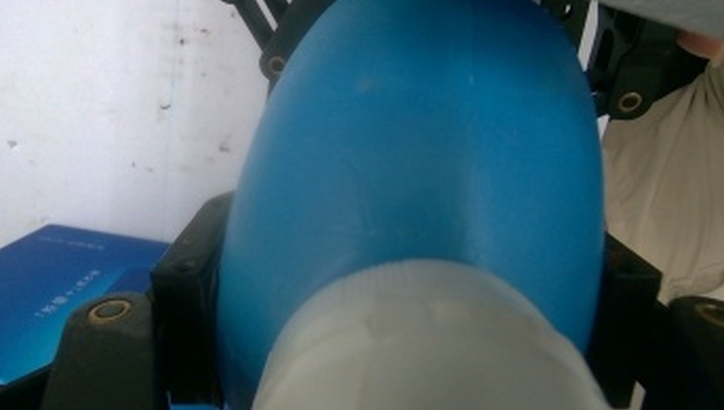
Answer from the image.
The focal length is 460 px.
The point at (685, 181) is at a depth of 34 cm.
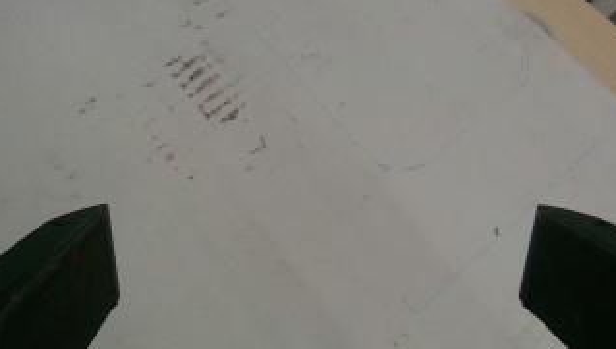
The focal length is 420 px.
The point at (429, 135) is at a depth of 33 cm.
